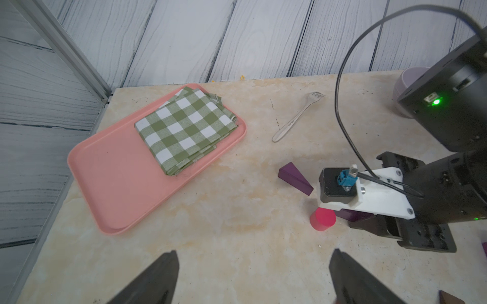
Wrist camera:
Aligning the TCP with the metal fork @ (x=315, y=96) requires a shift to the right.
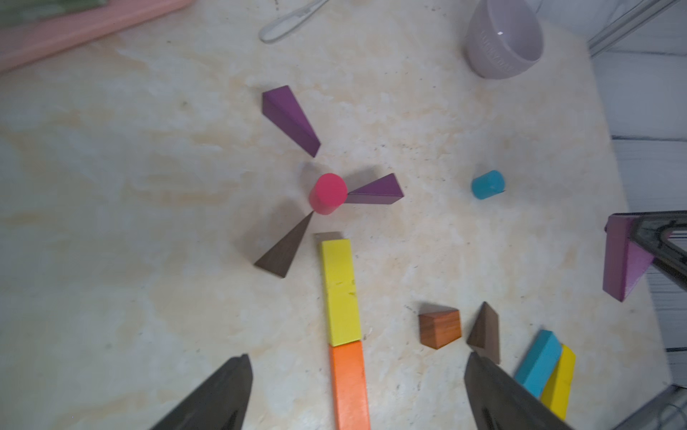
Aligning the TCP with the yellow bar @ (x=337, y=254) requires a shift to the left.
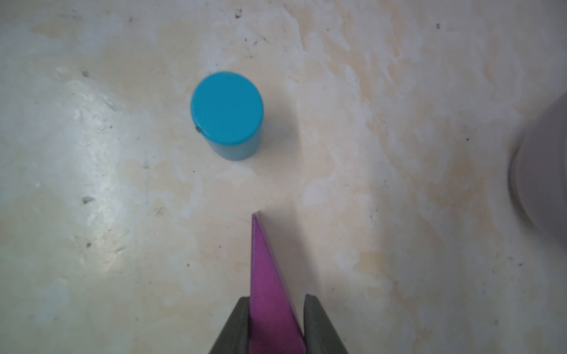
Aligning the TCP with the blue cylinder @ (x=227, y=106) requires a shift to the left.
